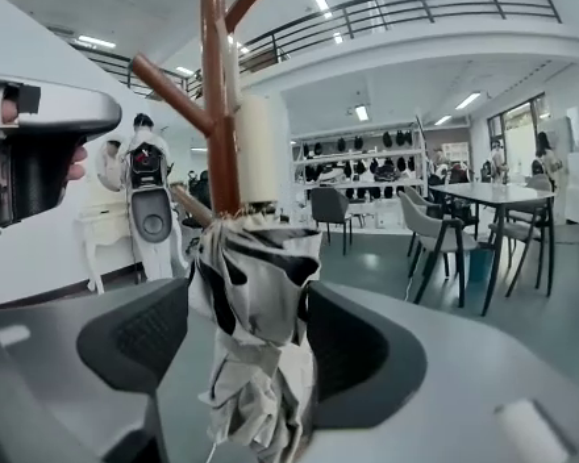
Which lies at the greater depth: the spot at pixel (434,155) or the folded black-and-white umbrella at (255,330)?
the spot at pixel (434,155)
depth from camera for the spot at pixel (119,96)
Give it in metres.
1.41 m
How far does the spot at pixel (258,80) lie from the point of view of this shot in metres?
2.71 m
